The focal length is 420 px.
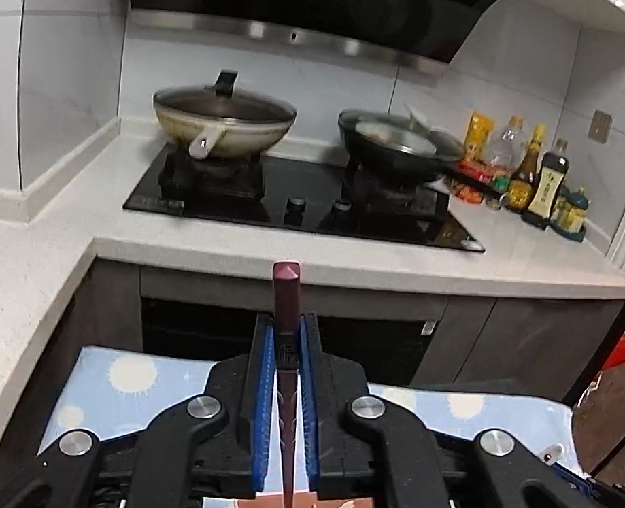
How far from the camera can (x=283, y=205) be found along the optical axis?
0.871 m

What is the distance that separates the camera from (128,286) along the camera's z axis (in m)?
0.696

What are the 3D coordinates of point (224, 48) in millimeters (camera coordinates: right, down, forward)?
(-236, -559, 1028)

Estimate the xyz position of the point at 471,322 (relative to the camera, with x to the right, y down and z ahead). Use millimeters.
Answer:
(345, 153, 856)

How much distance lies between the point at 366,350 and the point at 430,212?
36.0cm

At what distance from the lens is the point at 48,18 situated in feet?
1.702

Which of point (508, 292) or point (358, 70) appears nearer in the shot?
point (508, 292)

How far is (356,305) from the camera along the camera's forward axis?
0.780m

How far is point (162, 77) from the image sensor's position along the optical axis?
41.04 inches

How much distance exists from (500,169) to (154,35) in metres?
1.094

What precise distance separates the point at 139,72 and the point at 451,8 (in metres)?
0.866

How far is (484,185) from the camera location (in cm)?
72.9

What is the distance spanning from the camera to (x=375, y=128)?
924mm

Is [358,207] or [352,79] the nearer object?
[358,207]

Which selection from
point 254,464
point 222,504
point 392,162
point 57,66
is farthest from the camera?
point 392,162

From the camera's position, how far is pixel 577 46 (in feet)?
3.692

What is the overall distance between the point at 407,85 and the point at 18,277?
3.615 feet

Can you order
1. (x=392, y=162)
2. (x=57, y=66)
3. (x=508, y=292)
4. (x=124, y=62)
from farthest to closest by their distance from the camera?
(x=124, y=62) > (x=392, y=162) > (x=508, y=292) > (x=57, y=66)

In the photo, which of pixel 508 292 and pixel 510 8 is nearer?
pixel 508 292

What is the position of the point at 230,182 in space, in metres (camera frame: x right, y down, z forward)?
(-0.179, -0.155, 0.889)

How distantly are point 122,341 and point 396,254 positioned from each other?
568mm

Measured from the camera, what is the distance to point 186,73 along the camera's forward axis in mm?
1048

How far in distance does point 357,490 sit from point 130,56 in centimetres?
121.3
